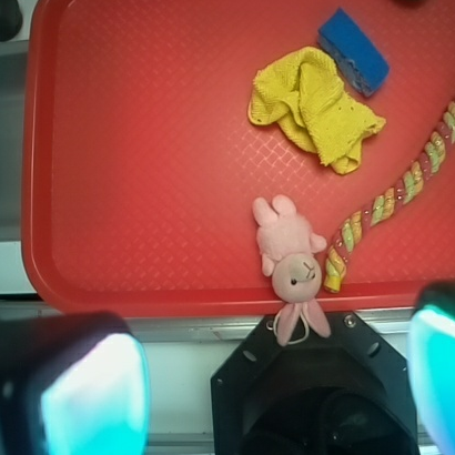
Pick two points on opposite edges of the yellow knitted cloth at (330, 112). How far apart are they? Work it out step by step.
Actual size ≈ 9.8 cm
Edge pixels: (260, 71), (370, 136)
Size in pixels = √((370 − 260)² + (136 − 71)²) = 128 px
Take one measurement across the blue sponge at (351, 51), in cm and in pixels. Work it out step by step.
Actual size ≈ 6.7 cm
Edge pixels: (327, 21), (380, 87)
Size in pixels = √((380 − 327)² + (87 − 21)²) = 85 px
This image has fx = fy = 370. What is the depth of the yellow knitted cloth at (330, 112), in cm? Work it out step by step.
Distance from the camera = focal length × actual size / size in pixels = 370 × 9.8 / 128 = 28.3 cm
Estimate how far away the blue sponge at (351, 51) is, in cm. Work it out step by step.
Distance from the camera = focal length × actual size / size in pixels = 370 × 6.7 / 85 = 29.2 cm
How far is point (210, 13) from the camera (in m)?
0.305
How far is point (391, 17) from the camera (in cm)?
30.6
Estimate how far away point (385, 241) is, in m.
0.291
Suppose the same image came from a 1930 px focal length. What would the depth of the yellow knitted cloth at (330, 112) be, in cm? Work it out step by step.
Distance from the camera = focal length × actual size / size in pixels = 1930 × 9.8 / 128 = 147.8 cm
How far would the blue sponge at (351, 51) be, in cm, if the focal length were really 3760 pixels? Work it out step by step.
Distance from the camera = focal length × actual size / size in pixels = 3760 × 6.7 / 85 = 296.4 cm
